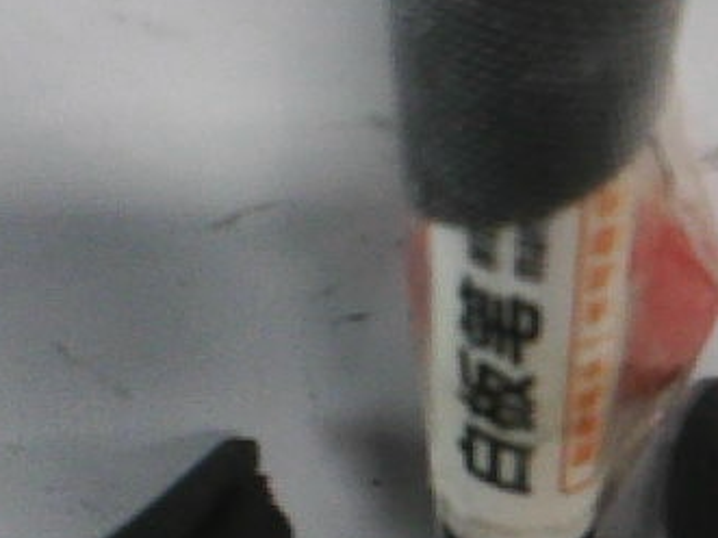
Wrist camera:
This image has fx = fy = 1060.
3D dist pixel (473, 126) to pixel (139, 137) (centimetres) = 4.5
farther item, pixel (27, 534) vs pixel (139, 137) = pixel (27, 534)
nearer of pixel (560, 471) and pixel (545, 16) = pixel (545, 16)
